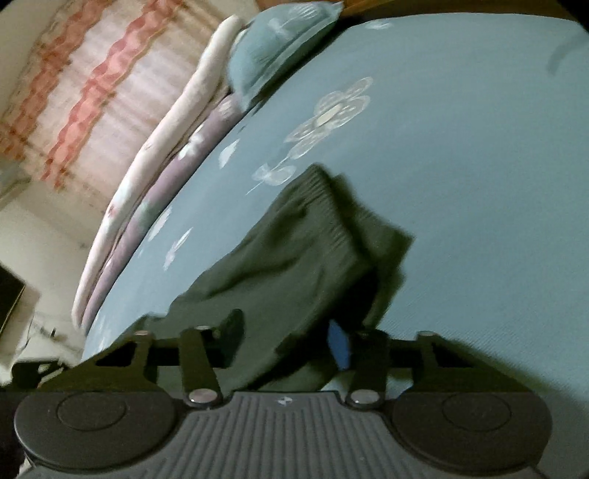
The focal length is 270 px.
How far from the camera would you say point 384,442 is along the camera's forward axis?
4.2 cm

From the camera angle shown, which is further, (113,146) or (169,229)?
(113,146)

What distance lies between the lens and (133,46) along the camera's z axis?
1.564 m

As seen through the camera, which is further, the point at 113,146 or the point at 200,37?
the point at 113,146

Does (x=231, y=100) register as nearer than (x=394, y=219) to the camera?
No

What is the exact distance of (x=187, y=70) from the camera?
6.090 ft

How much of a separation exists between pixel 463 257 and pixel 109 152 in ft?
9.195

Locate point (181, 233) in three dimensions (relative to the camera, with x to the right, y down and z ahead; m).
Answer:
(-0.228, -0.044, 0.573)

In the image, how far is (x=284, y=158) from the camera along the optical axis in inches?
14.66

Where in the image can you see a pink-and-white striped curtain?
(74, 85)

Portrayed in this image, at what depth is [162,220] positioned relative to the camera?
85.6cm

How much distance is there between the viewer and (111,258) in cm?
107.9

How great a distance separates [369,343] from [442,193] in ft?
0.402

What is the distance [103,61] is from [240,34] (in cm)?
195.5

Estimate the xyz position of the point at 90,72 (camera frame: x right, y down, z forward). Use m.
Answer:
(-1.732, -1.603, 1.563)

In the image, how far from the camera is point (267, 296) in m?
0.187

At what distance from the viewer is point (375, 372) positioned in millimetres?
67

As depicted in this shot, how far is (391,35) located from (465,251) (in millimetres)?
453
